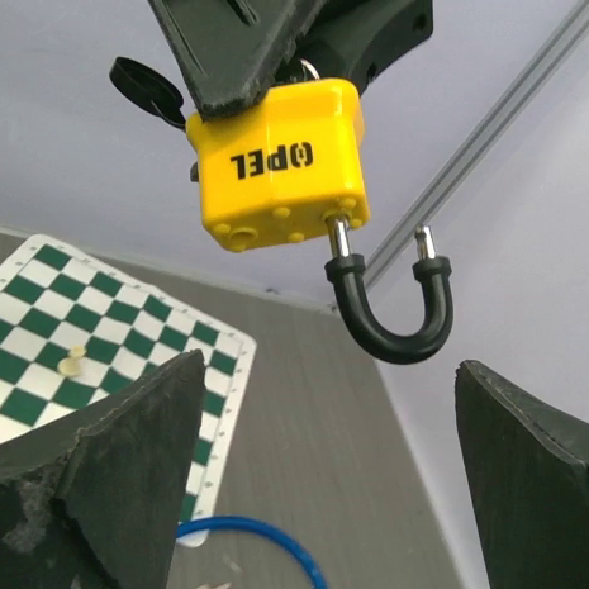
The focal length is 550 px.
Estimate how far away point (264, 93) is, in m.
0.145
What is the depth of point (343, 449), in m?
0.778
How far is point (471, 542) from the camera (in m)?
0.751
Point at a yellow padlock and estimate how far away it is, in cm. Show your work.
Location: (281, 183)
Edges: (199, 180), (357, 152)
Size in the image = √((357 - 199)² + (180 - 152)²) = 160 px
True size ≈ 4.3 cm
Depth = focal length · true size / size in the image = 550 · 4.3 / 160 = 14.8 cm
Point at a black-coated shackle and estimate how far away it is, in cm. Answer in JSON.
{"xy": [397, 348], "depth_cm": 14.3}
